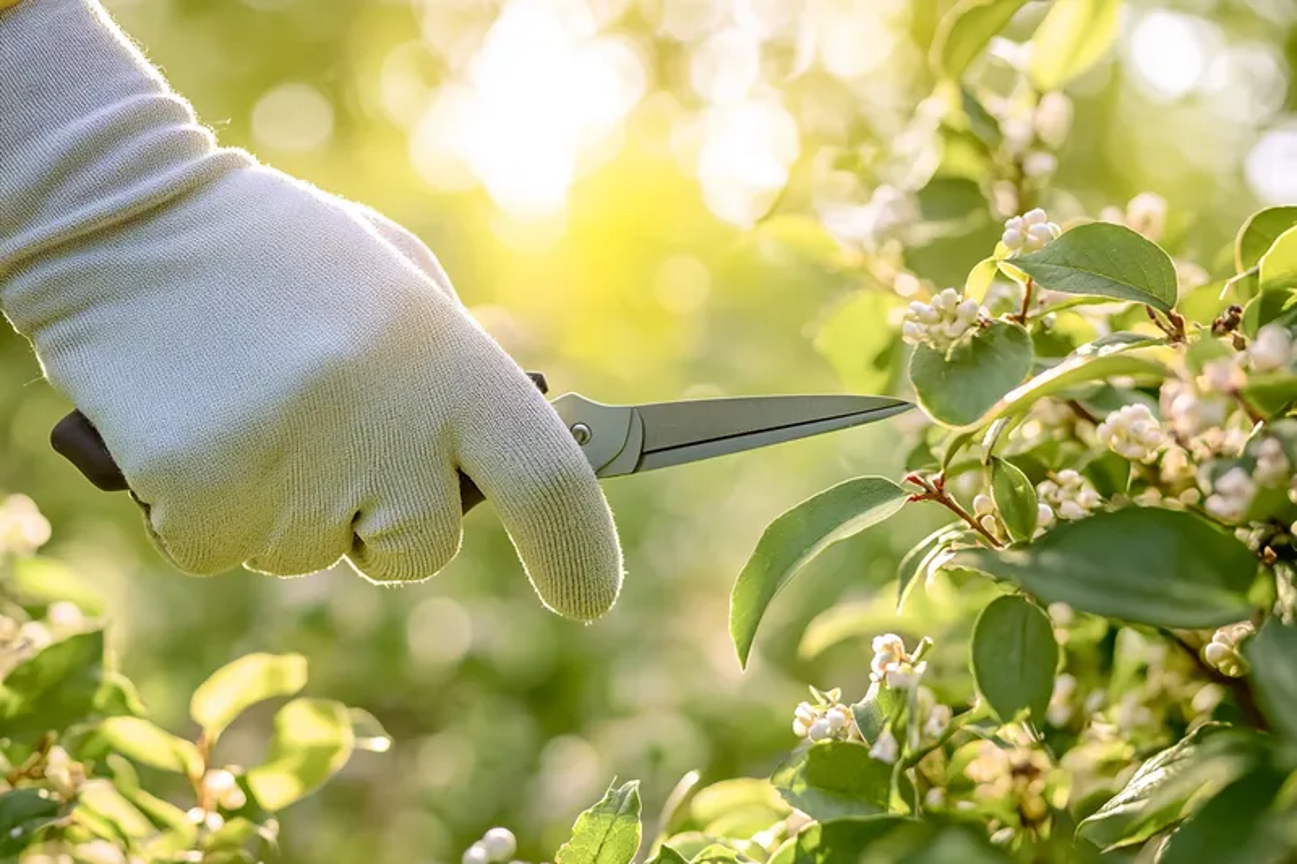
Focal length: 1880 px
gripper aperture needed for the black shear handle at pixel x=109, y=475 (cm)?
1.9

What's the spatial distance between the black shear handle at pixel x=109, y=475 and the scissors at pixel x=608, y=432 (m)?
0.122

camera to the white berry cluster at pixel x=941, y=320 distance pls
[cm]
38.8

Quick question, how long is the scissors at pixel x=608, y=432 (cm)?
20.6

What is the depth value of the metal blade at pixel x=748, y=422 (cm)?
45.3

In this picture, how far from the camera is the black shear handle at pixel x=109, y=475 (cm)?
45.7

